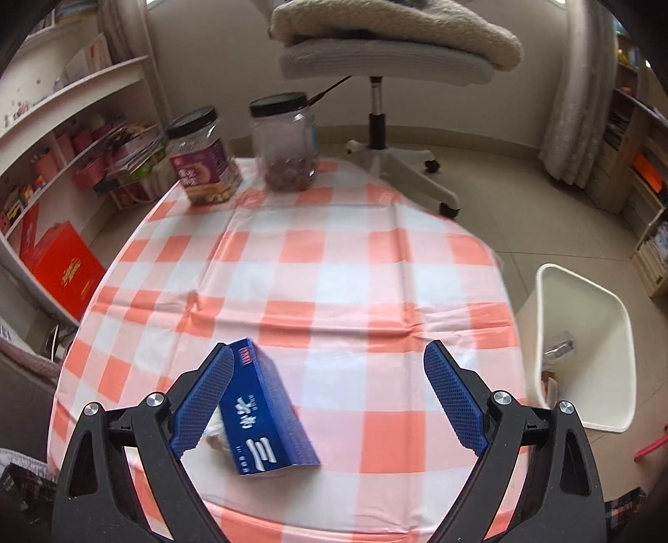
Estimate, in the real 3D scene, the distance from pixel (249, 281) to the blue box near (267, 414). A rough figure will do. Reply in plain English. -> The 3D distance between pixel (249, 281) and the blue box near (267, 414) comes to 18 cm.
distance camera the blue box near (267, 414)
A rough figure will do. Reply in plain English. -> The camera's distance to the blue box near (267, 414) comes out to 15 cm.
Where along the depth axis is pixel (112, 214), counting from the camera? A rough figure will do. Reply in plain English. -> The distance from the camera to pixel (112, 214) is 109 cm.
